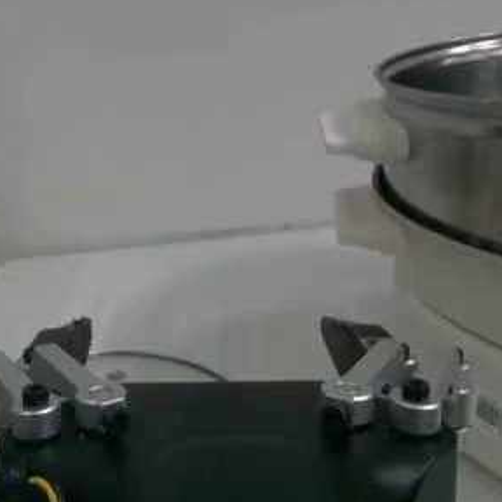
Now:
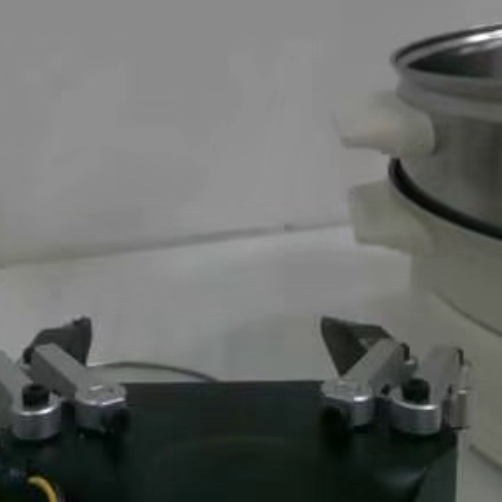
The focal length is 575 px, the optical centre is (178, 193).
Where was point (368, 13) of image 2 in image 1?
[368, 20]
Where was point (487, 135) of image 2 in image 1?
[458, 147]
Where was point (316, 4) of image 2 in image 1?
[317, 11]
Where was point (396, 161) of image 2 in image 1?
[380, 167]
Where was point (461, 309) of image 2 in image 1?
[435, 308]
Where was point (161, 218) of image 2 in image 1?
[164, 215]
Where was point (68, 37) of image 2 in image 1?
[78, 40]
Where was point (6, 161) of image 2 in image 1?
[16, 158]
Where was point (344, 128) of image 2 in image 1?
[329, 136]
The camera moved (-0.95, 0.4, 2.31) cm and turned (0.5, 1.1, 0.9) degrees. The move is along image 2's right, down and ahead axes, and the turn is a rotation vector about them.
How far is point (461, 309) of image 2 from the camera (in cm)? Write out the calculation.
Same point in image 1: (435, 308)
Lens distortion: small
Without the rotation = (435, 308) rotated by (-0.5, -1.1, -0.9) degrees = (424, 308)
Parallax in x = 424 - 461 = -37 px
Pixels from centre = 424 - 178 = 246 px
Depth = (focal length * move right - pixels from centre * move ahead) / parallax = (575 * (-0.95) - 246 * 2.31) / (-37) = (-546.25 - 568.26) / (-37) = -1114.51 / (-37) = 30.1 cm
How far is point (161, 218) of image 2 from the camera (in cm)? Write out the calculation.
Same point in image 1: (164, 215)
Lens distortion: small
Without the rotation = (164, 215) rotated by (-0.5, -1.1, -0.9) degrees = (153, 220)
Parallax in x = 153 - 161 = -8 px, too small to triangulate
Depth: about 67.1 cm
